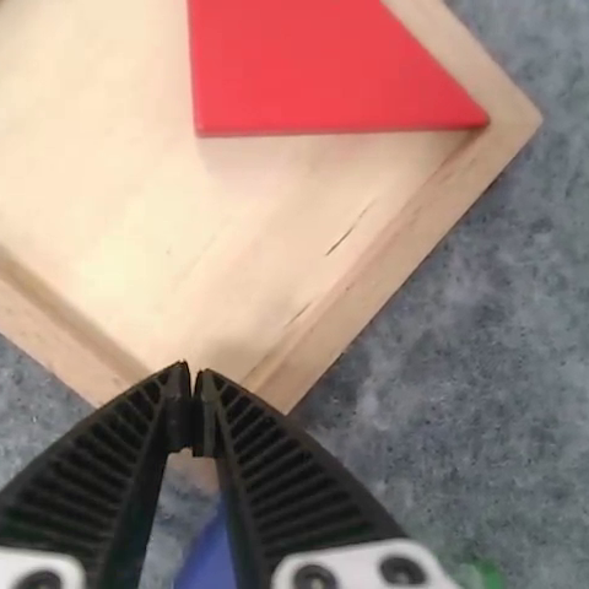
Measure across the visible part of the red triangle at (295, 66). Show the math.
Real span ~ 5.6 cm
Edges: (192, 69), (437, 62)
Apparent span = sqrt((437 - 192)**2 + (69 - 62)**2) = 245 px
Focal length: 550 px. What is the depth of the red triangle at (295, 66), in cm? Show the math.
Distance = focal length * real span / apparent span = 550 * 5.6 / 245 = 12.6 cm
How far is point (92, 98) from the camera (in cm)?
12.7
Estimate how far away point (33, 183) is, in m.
0.13
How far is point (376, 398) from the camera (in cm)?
14.5
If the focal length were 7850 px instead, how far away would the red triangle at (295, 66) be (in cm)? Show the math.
Distance = focal length * real span / apparent span = 7850 * 5.6 / 245 = 179.4 cm
